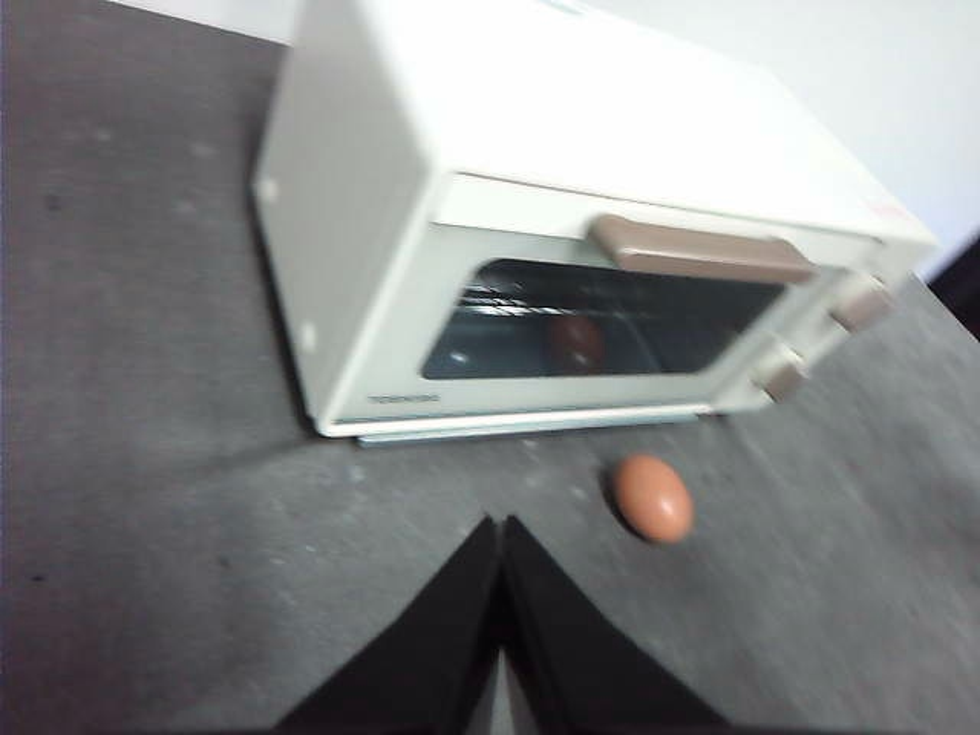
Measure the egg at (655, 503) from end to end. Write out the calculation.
True size ≈ 6.1 cm
Endpoints: (631, 455), (673, 540)
Apparent size = √((673 - 631)² + (540 - 455)²) = 95 px
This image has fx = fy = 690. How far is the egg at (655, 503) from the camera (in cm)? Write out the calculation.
Distance from the camera = focal length · true size / apparent size = 690 · 6.1 / 95 = 44.3 cm
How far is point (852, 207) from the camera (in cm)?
40.4
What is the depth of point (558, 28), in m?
0.398
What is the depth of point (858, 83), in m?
0.968
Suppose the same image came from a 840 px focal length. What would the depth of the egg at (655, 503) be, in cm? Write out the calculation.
Distance from the camera = focal length · true size / apparent size = 840 · 6.1 / 95 = 53.9 cm
